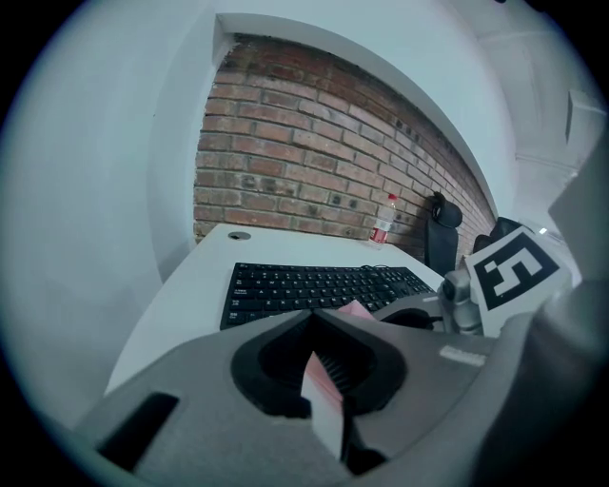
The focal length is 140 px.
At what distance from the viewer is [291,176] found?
46.2 centimetres

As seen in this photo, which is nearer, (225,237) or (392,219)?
(225,237)

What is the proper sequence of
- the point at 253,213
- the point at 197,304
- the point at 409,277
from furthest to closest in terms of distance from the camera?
the point at 253,213 > the point at 409,277 > the point at 197,304

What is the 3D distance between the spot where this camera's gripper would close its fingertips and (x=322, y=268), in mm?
169

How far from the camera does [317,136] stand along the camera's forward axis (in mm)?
428

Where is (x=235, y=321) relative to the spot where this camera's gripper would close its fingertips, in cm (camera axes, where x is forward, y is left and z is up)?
(3.0, 8.9, -3.6)

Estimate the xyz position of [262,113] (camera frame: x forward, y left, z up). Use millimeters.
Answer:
(355, 146, 409)

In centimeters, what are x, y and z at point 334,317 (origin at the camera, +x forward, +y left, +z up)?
(9.3, -1.9, -5.3)

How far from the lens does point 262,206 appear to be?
477 millimetres

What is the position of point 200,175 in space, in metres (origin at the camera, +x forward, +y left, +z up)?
(0.380, 0.351, 0.217)

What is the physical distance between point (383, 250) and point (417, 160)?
49.9 centimetres

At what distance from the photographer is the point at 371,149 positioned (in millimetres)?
489

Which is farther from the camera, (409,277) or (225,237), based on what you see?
(225,237)

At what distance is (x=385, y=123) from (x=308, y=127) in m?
0.343

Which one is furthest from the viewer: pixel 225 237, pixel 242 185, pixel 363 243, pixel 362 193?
pixel 363 243

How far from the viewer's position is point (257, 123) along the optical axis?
1.198ft

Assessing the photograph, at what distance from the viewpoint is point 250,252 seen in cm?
33.3

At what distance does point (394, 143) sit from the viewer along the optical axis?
49.7 cm

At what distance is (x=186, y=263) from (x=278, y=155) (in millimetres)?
405

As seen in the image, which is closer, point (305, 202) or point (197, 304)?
point (197, 304)

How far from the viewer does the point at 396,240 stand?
2.332ft

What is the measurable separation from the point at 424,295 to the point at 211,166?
1.935ft

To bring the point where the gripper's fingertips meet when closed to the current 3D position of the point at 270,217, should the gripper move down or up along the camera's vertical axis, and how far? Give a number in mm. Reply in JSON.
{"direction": "up", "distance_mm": 141}

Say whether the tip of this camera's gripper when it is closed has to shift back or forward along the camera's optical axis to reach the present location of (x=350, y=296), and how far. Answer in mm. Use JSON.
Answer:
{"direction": "forward", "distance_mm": 113}

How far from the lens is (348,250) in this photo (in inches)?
18.92

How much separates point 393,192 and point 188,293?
30.59 inches

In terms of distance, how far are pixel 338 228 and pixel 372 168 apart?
0.289 m
